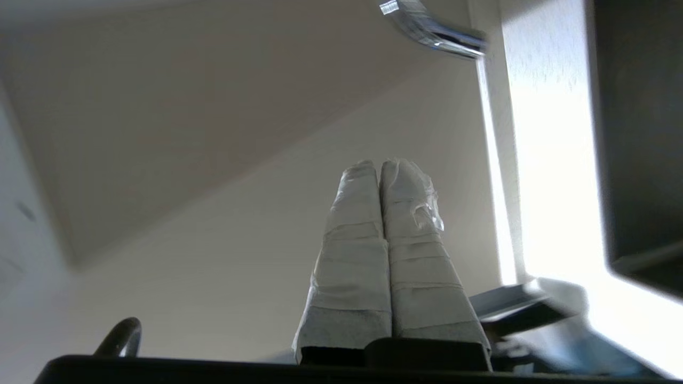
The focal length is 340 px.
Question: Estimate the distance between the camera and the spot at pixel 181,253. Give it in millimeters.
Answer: The depth is 559 mm.

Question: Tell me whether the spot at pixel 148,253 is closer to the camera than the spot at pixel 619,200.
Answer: no

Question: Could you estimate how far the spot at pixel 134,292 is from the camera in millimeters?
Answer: 556 mm, roughly.

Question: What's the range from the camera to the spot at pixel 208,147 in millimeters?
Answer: About 540 mm.

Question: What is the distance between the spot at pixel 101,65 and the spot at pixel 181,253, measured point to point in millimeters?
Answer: My estimate is 304 mm.

